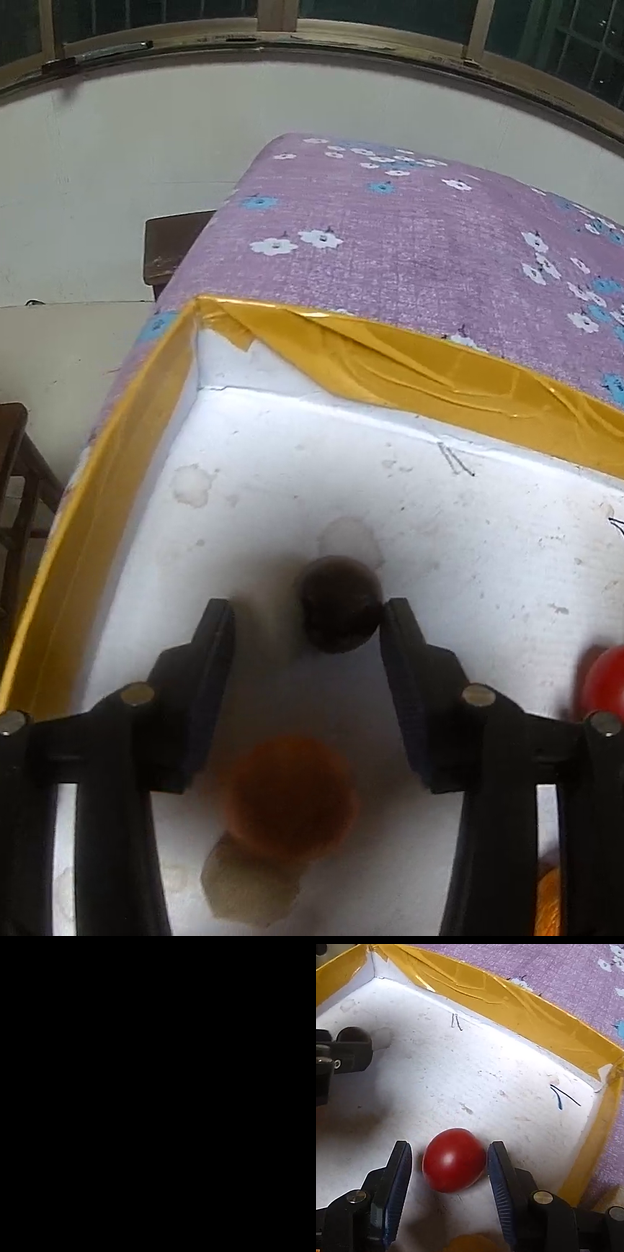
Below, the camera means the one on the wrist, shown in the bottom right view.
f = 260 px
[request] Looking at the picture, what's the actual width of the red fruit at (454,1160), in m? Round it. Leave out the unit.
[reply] 0.03
